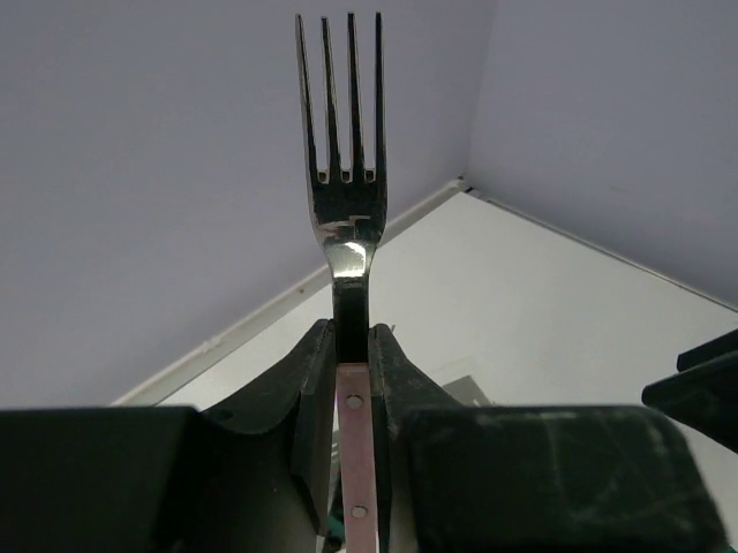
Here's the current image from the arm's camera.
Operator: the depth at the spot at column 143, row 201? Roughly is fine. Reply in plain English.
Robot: From the viewpoint of this photo, the spot at column 143, row 201 is 41 centimeters away.
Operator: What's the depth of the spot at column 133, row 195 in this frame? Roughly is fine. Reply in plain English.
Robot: The distance from the camera to the spot at column 133, row 195 is 40 centimeters.
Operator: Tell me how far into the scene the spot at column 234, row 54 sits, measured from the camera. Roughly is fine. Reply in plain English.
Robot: From the viewpoint of this photo, the spot at column 234, row 54 is 40 centimeters away.
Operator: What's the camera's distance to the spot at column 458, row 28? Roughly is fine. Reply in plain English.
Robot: The spot at column 458, row 28 appears at a camera distance of 63 centimeters.
